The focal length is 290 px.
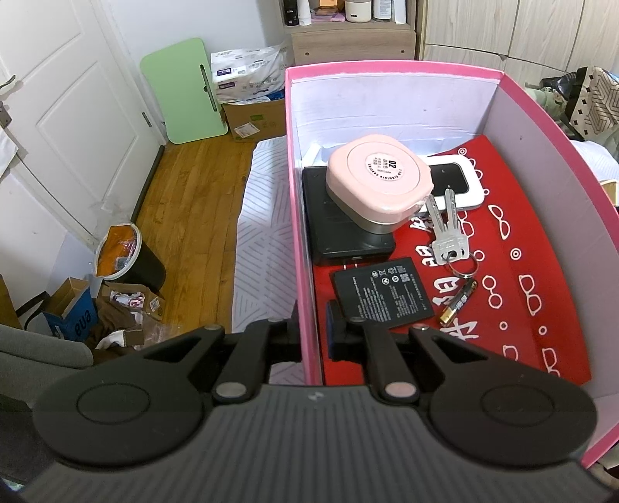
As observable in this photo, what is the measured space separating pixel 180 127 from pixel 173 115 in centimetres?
8.7

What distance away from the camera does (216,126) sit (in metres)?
1.445

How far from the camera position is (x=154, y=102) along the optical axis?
130.4 centimetres

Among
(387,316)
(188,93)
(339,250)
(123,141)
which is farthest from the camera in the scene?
(188,93)

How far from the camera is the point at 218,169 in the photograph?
1353 millimetres

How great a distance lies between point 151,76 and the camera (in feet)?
3.819

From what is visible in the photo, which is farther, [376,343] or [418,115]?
[418,115]

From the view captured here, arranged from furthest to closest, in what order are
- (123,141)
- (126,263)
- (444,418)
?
1. (123,141)
2. (126,263)
3. (444,418)

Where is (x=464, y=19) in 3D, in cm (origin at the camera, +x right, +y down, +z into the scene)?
(53.1, -80.1, 71.0)

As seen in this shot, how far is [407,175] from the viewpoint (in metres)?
0.205

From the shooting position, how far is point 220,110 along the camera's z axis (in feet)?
4.491

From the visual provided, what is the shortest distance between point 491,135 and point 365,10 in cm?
92.0

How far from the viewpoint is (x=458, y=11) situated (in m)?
0.688

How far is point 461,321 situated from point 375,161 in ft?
0.439

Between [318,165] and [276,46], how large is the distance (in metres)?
1.107

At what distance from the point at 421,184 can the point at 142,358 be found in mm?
199

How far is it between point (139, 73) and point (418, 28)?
136.3cm

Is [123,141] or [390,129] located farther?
[123,141]

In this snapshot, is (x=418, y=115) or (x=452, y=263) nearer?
(x=452, y=263)

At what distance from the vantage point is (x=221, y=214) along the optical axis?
1.202 m

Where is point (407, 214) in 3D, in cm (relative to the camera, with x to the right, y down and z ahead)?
(6.7, -2.0, 20.5)

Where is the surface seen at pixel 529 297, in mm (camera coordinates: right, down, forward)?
(164, 43, 177)

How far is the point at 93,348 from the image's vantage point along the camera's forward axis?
0.684m
